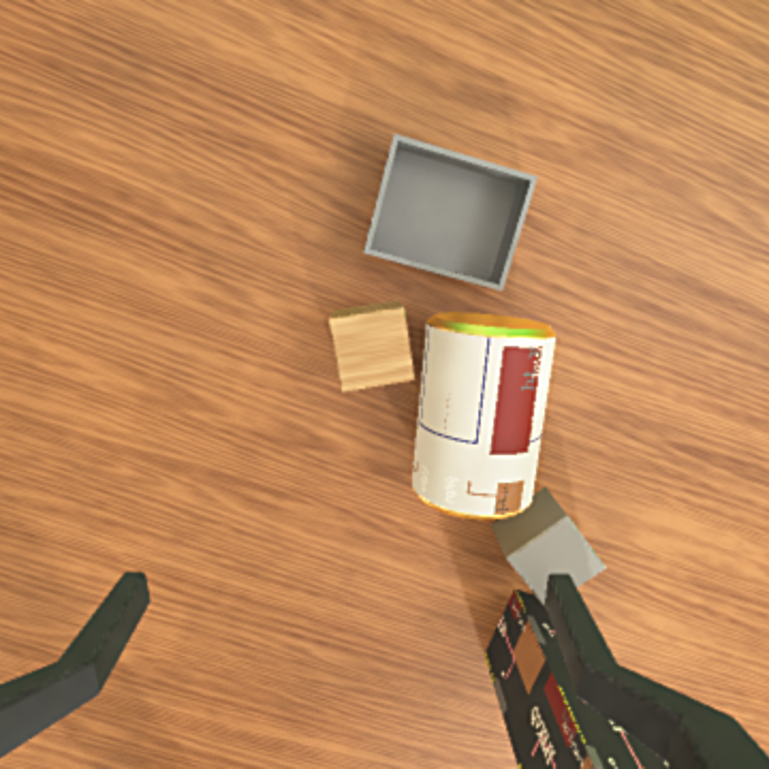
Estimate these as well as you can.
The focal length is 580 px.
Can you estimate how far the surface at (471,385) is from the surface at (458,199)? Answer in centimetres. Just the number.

12

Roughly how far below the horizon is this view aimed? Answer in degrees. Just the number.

76

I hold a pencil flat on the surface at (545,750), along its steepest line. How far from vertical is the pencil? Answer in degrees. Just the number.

0

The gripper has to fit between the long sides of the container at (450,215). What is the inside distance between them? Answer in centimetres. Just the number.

6

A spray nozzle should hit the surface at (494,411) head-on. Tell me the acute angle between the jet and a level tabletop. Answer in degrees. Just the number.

89

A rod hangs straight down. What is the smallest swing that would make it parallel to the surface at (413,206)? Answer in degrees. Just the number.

90

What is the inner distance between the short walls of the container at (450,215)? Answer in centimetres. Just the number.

8

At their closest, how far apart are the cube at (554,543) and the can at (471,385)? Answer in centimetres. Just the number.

2

